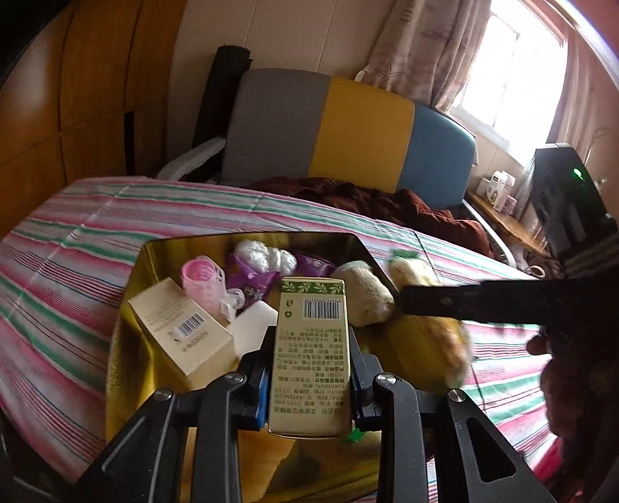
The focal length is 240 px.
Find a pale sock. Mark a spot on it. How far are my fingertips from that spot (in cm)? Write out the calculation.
Where the fingertips would meet: at (307, 333), depth ≈ 13.1 cm
Pale sock: at (368, 290), depth ≈ 24.6 cm
Forward = object depth - fingertip depth = 24.6 - 13.1 = 11.5 cm
Right of the fingertips ≈ 6.4 cm
Down from the fingertips ≈ -1.4 cm
Straight-line distance = √(forward² + right² + down²) = √(11.5² + 6.4² + (-1.4)²) = 13.2 cm
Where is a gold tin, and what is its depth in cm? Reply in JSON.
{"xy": [248, 237], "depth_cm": 27.6}
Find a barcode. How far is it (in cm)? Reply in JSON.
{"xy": [312, 306], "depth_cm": 10.7}
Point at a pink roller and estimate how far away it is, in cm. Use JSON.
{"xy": [203, 281], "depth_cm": 19.3}
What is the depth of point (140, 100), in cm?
66.3
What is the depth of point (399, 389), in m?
0.069
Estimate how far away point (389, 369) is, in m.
0.222
